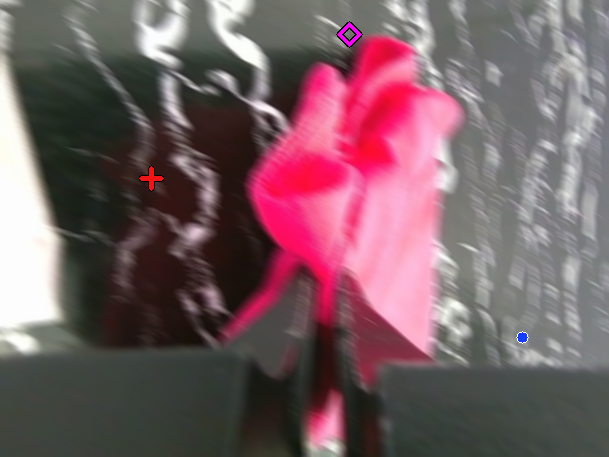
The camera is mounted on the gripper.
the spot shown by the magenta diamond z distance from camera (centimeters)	28.2
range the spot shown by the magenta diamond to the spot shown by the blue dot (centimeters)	33.2
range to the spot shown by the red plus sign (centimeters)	23.6
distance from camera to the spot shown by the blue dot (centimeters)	43.8
